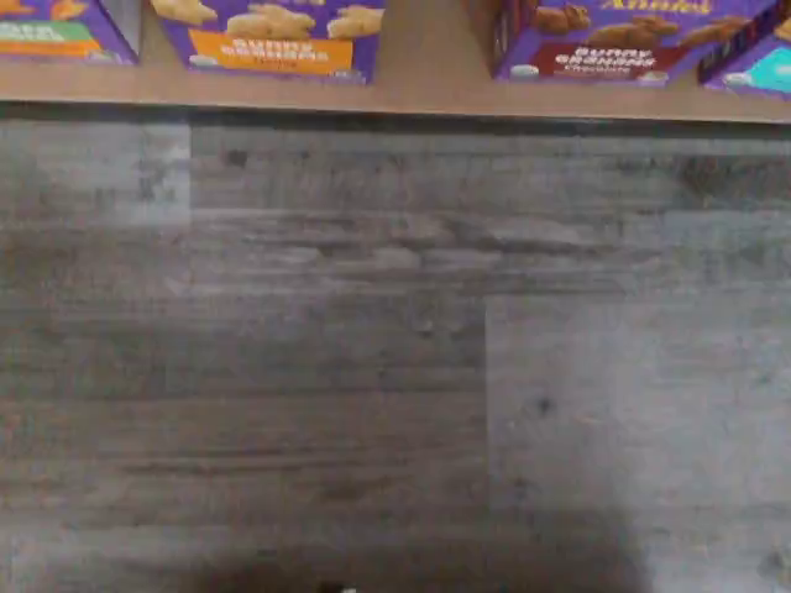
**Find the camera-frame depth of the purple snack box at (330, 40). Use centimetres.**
about 48.6 centimeters

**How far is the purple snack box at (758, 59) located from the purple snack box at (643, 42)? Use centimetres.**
about 10.4 centimeters

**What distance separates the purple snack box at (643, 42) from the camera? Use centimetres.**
about 50.3 centimeters

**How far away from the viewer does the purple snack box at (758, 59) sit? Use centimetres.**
about 54.3 centimeters

